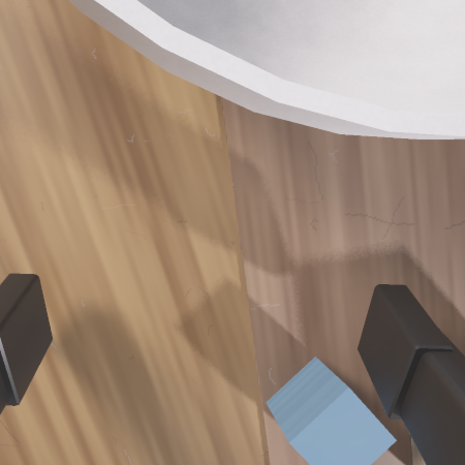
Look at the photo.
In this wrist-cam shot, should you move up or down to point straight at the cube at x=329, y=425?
It's down.
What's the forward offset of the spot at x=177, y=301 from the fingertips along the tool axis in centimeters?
Around 1.5 cm to go.
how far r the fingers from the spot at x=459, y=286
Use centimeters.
My estimate: 9.4 cm.
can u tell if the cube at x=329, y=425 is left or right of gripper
right
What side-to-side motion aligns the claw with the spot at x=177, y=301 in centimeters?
Something like 0.9 cm to the left.
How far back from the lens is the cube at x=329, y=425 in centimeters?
It's about 11.3 cm away.
